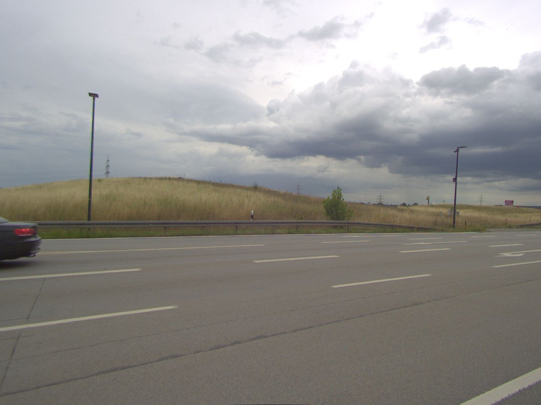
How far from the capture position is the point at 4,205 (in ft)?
67.2

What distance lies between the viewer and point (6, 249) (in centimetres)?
734

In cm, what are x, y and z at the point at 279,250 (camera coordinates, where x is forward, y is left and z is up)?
(1110, -31, -153)

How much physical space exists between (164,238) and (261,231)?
20.8 ft

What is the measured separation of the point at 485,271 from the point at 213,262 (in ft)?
22.0

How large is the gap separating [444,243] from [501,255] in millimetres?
3550

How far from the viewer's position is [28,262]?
7.93 m

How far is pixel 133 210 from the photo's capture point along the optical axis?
854 inches

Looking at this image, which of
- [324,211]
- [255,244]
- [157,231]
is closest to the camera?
[255,244]

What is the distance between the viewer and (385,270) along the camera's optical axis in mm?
7869

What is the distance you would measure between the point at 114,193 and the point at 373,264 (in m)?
24.1

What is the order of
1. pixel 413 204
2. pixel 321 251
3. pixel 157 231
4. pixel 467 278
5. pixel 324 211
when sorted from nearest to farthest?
1. pixel 467 278
2. pixel 321 251
3. pixel 157 231
4. pixel 324 211
5. pixel 413 204

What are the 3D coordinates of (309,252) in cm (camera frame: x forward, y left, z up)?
(1064, -125, -154)

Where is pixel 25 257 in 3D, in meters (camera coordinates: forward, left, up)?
(8.75, 6.40, -1.38)

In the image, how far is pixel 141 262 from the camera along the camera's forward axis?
830 centimetres

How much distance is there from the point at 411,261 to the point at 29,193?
91.8 feet

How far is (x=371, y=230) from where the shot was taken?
2227 centimetres

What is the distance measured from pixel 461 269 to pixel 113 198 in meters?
24.4

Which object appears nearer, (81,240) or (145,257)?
(145,257)

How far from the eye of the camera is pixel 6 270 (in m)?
7.13

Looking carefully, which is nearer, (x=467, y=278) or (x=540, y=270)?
(x=467, y=278)

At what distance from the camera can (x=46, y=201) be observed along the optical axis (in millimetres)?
22111
